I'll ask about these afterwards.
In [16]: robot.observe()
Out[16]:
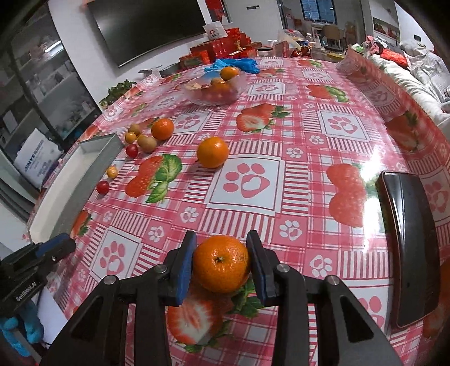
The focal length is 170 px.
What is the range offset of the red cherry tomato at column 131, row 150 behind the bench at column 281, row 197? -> 102 mm.
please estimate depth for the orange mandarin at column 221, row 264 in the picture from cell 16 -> 91 mm.
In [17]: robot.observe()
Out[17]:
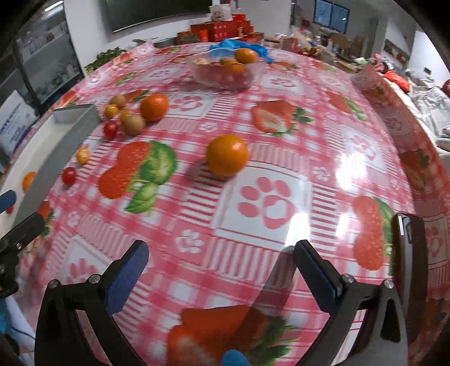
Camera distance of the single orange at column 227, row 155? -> 128 mm.
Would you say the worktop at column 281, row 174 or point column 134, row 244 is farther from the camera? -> The worktop at column 281, row 174.
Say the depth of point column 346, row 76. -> 329 mm.
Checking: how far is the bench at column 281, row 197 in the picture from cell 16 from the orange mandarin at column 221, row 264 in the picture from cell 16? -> 94 mm.
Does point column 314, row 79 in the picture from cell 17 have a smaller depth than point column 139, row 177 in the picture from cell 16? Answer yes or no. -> No.
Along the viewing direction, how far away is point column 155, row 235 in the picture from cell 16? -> 168 mm.
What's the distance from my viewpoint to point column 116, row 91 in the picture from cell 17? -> 276 mm.
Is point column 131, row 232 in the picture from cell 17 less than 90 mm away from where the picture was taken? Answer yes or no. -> No.
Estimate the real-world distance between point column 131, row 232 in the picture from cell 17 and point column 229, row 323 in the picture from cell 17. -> 101 mm.
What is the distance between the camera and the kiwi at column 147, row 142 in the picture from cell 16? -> 249 mm.
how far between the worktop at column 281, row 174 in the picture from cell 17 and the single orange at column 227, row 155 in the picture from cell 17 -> 56 mm.
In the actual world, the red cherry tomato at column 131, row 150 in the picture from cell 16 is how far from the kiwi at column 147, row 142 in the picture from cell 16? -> 36 mm.
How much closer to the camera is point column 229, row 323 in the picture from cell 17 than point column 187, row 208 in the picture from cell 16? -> 88 mm.
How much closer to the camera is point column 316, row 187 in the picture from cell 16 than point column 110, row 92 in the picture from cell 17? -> 129 mm.
